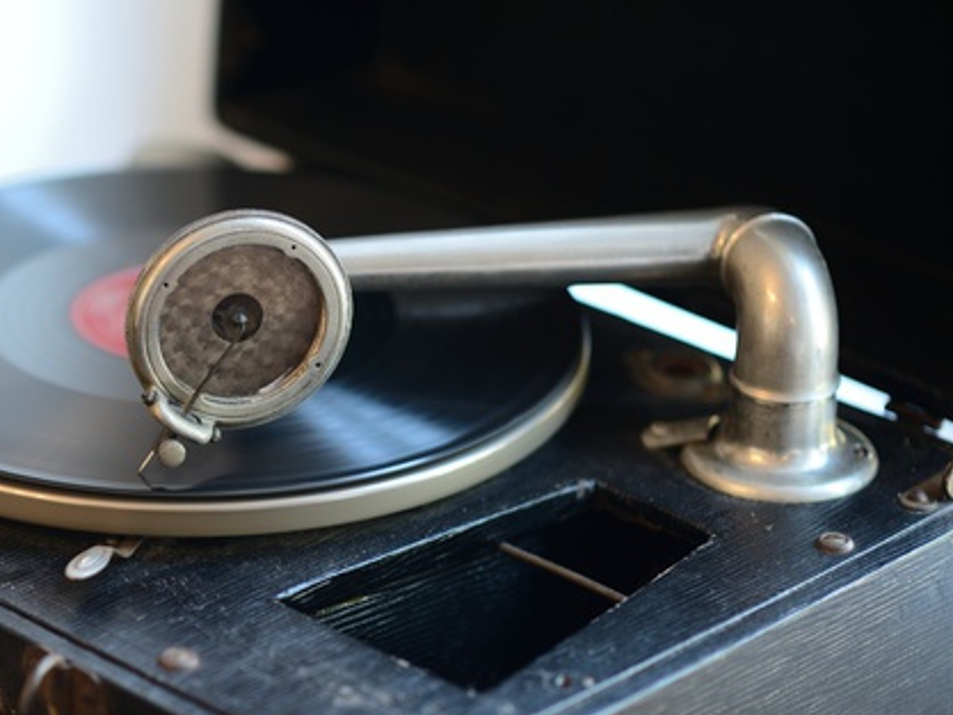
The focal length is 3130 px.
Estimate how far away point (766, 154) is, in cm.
109.7
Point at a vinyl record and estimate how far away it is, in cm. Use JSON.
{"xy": [62, 389], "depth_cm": 95.2}
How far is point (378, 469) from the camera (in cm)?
90.1
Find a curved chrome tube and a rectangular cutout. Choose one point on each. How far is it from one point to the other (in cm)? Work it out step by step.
Curved chrome tube: pixel (682, 250), depth ~ 93.4 cm
Rectangular cutout: pixel (503, 583), depth ~ 91.4 cm
Difference across the image ~ 11.3 cm
Depth difference = 93.4 - 91.4 = 2.0 cm
Total distance = sqrt(difference across the image**2 + depth difference**2) = sqrt(11.3**2 + 2.0**2) = 11.5 cm
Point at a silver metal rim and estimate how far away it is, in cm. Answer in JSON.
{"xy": [183, 508], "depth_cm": 88.5}
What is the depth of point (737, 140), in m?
1.11
